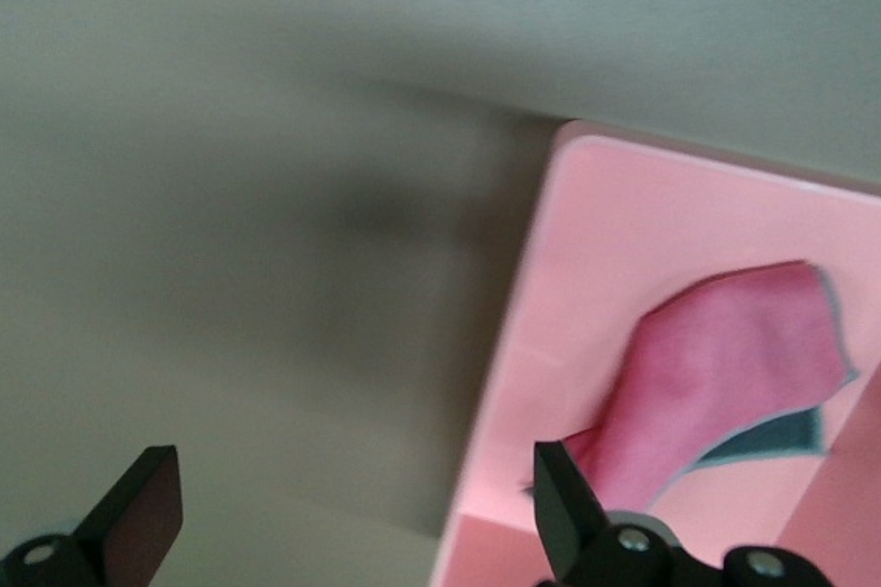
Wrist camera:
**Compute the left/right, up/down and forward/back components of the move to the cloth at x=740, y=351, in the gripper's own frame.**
22.3 cm right, 3.7 cm down, 20.0 cm forward

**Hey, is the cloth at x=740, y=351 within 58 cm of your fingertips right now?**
yes

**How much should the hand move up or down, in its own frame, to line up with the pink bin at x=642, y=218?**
4.6 cm up

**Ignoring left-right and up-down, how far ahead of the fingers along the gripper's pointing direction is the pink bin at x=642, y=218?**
19.3 cm

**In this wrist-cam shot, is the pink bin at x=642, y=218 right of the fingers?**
yes

